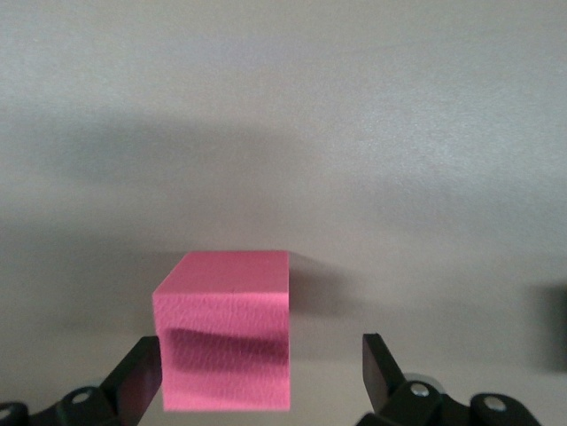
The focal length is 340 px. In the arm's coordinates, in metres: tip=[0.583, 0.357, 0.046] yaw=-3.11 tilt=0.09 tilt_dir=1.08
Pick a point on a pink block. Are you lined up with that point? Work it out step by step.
Pink block: pixel (221, 305)
Going straight down, the gripper lands at: (263, 339)
Offset right in the picture ≈ -0.015 m
Offset up in the picture ≈ 0.023 m
Picture right, in the arm's axes = (cos(yaw), sin(yaw)) = (cos(-3.11), sin(-3.11)) = (-1.000, -0.032)
Picture up, in the arm's axes = (-sin(yaw), cos(yaw)) = (0.032, -1.000)
Move = offset right · picture right + offset up · picture up = -0.015 · (-1.000, -0.032) + 0.023 · (0.032, -1.000) = (0.016, -0.023) m
Target = tip + move = (0.583, 0.357) + (0.016, -0.023) = (0.599, 0.334) m
Distance to move = √(0.016² + (-0.023)²) = 0.028 m
Lined up (within 0.02 m)? 0.028 ≥ 0.02, so no
